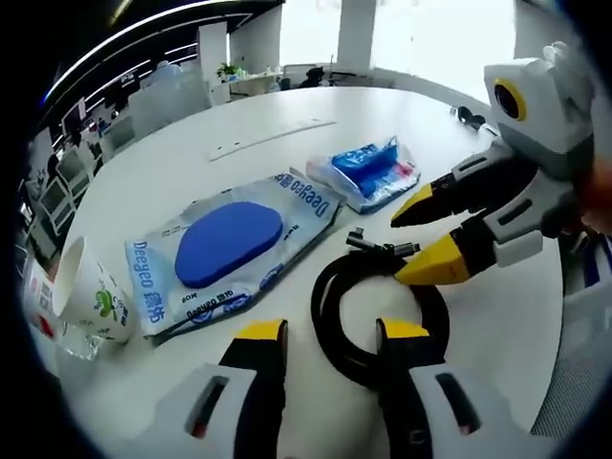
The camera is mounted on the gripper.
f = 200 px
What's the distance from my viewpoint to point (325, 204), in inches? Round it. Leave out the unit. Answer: 7
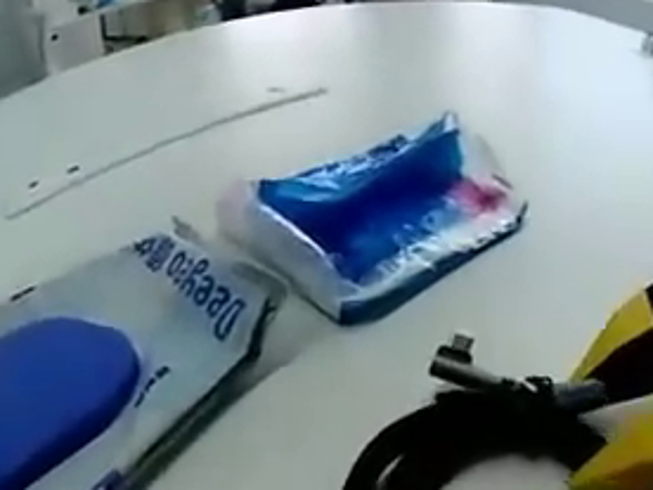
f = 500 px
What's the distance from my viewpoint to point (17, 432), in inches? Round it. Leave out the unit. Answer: 6
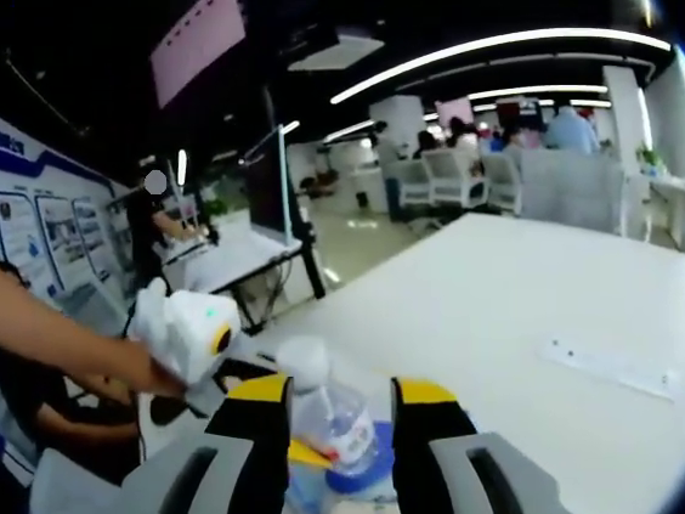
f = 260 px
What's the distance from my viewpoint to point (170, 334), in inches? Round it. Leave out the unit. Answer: 5
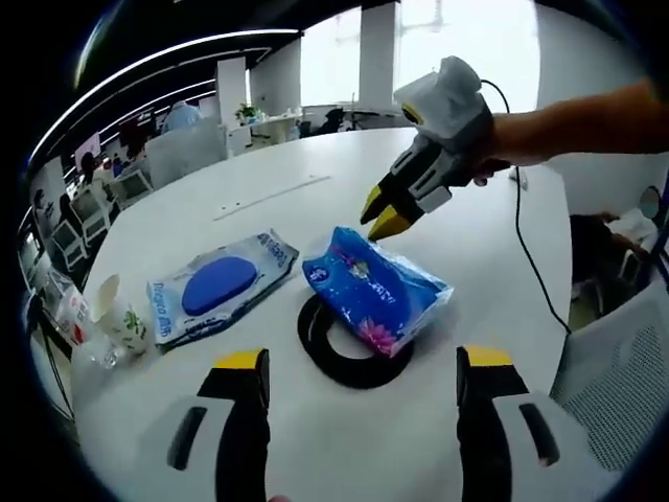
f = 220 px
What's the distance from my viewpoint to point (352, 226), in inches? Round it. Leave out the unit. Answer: 14
